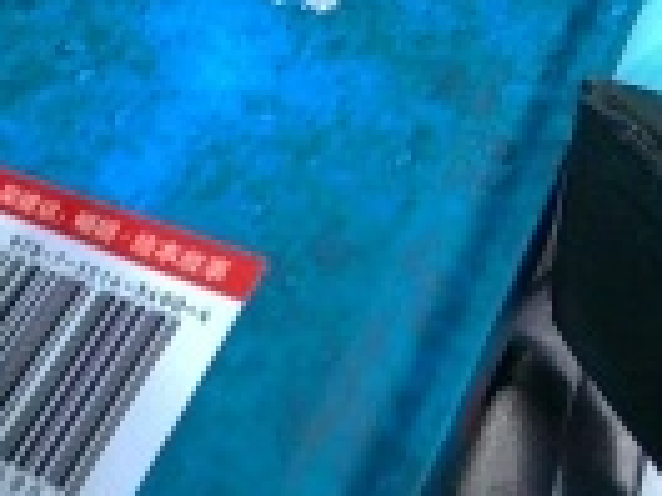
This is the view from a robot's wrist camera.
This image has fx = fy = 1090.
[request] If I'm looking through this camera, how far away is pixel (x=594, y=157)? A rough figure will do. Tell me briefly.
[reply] 9 cm or so.
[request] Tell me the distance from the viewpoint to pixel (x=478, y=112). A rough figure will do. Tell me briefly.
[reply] About 10 cm.
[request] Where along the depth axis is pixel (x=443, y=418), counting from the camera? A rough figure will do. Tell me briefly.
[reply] That's 9 cm.
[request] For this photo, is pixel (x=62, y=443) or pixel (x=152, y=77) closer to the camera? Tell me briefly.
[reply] pixel (x=62, y=443)
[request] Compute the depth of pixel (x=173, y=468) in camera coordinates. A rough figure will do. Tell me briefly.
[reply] 9 cm or so.
